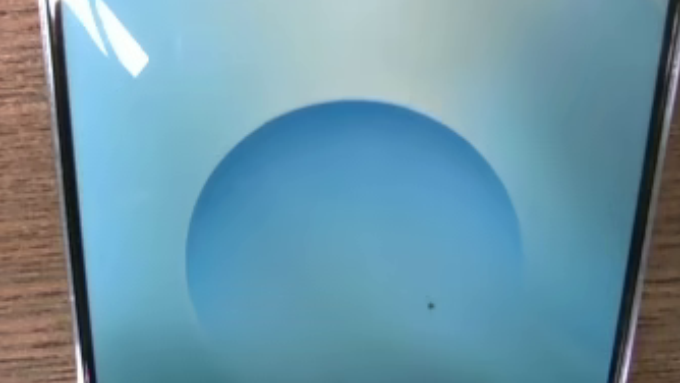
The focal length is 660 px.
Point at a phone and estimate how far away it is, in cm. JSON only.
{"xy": [365, 45], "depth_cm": 7.2}
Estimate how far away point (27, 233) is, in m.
0.088
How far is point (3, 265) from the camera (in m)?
0.090
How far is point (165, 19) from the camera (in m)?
0.071
